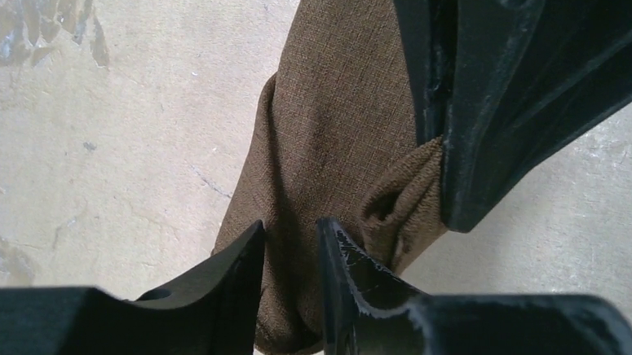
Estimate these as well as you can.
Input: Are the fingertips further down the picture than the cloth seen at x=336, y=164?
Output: yes
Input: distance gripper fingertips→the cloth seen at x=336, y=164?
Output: roughly 3.3 cm
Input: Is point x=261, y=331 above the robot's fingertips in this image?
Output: no
